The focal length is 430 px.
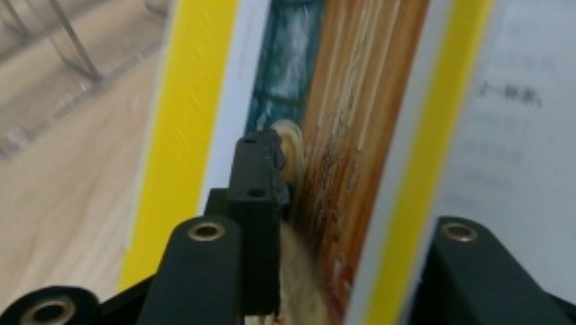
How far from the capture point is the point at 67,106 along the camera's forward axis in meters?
0.284

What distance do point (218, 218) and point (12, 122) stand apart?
10.36 inches

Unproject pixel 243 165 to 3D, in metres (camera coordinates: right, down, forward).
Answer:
(-0.010, 0.001, 0.097)

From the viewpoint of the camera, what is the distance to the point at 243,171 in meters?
0.094

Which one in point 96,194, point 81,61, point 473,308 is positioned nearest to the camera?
point 473,308

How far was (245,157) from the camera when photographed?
0.331ft

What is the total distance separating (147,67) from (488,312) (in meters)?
0.292

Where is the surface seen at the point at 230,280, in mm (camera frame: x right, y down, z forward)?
(-9, 18, 64)

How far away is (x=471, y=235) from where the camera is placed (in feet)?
0.253

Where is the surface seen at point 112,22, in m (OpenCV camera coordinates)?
(-0.142, -0.113, 0.344)

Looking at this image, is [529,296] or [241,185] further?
[241,185]

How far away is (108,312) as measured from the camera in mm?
65

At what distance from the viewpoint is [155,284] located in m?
0.063

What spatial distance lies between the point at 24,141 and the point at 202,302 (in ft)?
0.858

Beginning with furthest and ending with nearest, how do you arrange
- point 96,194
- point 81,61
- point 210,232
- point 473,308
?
point 81,61 > point 96,194 > point 210,232 > point 473,308

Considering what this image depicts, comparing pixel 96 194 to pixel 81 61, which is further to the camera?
pixel 81 61

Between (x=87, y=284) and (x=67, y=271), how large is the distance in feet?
0.047

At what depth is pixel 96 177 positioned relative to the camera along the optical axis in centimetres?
24.3

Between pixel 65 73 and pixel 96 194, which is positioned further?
pixel 65 73

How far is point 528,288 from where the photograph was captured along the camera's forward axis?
6.2cm

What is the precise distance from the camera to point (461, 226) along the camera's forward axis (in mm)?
80

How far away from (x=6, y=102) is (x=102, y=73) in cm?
6.8

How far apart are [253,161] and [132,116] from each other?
7.85 inches
